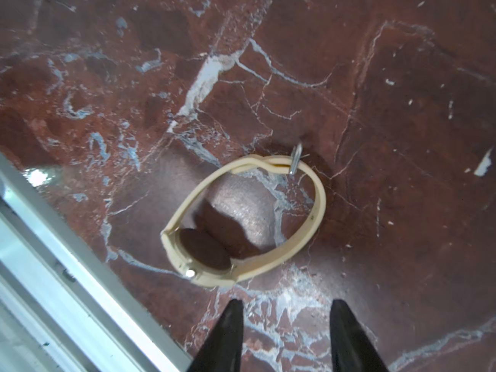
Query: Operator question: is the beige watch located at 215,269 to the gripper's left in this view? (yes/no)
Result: Yes
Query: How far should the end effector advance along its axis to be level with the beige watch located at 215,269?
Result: 2.1 centimetres.
